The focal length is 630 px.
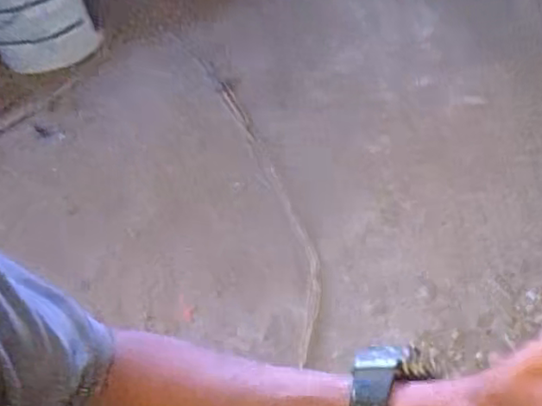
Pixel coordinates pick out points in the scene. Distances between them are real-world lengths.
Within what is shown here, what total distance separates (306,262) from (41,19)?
100.5cm

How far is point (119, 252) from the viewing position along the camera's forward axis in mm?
1164

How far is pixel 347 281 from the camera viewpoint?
100.6 centimetres

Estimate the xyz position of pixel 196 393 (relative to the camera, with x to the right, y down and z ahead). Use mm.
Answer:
(-42, 107, 354)

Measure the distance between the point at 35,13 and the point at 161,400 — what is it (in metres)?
1.496

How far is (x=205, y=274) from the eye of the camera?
1.090 m

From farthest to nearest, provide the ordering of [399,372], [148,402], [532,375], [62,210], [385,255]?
[62,210] > [385,255] > [148,402] > [399,372] > [532,375]

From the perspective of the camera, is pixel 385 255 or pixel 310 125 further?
pixel 310 125

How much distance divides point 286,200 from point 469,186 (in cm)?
34.2

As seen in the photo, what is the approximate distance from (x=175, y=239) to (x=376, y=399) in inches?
34.78

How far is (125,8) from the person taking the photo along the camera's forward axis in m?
1.751

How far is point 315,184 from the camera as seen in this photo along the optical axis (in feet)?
3.915

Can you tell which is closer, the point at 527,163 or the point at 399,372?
the point at 399,372

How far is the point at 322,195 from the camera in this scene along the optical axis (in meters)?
1.173

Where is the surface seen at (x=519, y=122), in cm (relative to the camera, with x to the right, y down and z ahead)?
(50.3, -16.5, 123.2)

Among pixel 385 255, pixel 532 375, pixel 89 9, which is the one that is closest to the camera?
pixel 532 375

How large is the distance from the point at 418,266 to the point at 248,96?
0.673 m

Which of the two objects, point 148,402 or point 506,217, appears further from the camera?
point 506,217

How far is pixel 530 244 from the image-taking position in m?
0.991

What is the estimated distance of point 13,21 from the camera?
1675 millimetres

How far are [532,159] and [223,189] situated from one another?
0.585m

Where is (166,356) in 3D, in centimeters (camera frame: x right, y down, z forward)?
(-6.2, 9.3, 38.3)

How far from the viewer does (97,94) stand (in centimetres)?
170.9
